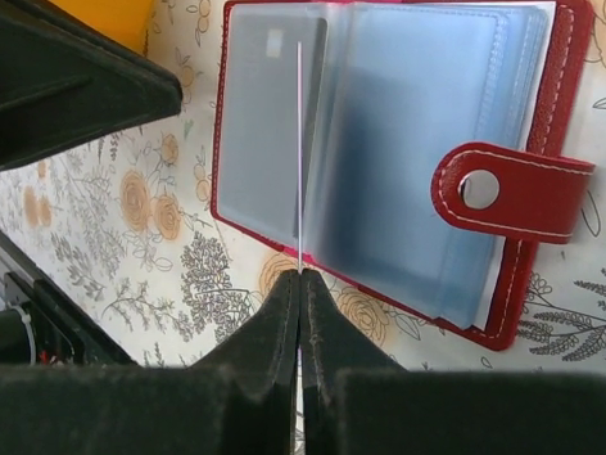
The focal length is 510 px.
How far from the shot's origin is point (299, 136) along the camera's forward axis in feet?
0.640

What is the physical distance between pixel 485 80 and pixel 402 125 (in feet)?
0.101

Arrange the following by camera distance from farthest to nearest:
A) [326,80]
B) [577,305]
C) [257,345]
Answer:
1. [326,80]
2. [577,305]
3. [257,345]

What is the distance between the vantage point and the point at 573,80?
132 millimetres

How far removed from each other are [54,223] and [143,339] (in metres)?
0.166

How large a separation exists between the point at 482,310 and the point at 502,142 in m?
0.051

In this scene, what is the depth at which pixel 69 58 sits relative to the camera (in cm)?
18.8

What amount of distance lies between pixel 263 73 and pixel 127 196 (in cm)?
16.5

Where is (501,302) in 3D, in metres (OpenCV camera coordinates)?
(0.060, 0.023, 0.151)

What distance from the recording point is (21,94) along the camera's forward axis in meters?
0.188

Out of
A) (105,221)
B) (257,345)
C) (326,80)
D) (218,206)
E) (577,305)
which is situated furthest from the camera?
(105,221)

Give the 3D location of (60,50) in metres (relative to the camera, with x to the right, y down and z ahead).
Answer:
(-0.090, -0.066, 0.186)

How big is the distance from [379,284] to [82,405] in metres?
0.152

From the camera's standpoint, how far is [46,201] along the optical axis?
445 mm

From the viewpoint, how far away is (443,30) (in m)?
0.152

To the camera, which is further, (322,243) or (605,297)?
(322,243)

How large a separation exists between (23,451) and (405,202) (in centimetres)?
14.8

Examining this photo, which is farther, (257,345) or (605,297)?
(605,297)

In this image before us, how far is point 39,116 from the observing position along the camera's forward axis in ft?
0.645

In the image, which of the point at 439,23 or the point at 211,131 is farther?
the point at 211,131

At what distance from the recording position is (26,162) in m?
0.198

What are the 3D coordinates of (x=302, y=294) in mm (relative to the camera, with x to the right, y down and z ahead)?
(0, 16, 121)

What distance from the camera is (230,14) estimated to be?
22.1 cm
